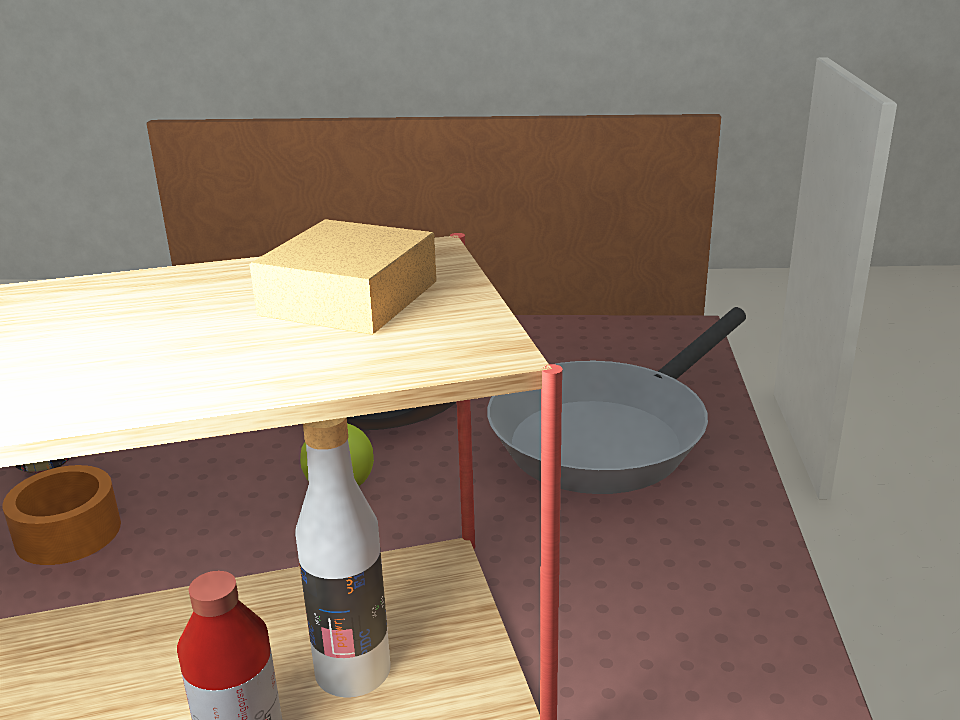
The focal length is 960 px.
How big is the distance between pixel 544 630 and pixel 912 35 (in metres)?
3.60

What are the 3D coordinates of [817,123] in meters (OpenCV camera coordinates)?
(0.900, -0.631, 2.563)

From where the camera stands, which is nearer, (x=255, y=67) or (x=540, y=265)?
(x=540, y=265)

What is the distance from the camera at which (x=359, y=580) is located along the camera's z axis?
0.69 meters

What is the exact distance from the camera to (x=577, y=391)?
1.16 meters

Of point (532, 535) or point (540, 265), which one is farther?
point (540, 265)

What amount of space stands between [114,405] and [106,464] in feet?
1.89

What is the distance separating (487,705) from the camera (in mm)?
726

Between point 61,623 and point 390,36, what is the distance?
314.9cm

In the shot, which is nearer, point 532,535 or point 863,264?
point 532,535

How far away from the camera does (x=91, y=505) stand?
2.991 ft

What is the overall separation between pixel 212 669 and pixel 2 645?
0.29 m

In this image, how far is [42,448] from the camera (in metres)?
0.51

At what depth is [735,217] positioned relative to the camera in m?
3.91

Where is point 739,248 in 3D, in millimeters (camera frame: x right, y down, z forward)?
(1071, -460, 3966)

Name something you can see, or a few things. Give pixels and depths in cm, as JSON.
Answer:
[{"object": "bottle", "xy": [341, 569], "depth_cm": 68.2}]

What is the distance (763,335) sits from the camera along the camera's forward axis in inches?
134.90

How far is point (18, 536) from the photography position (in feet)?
2.96
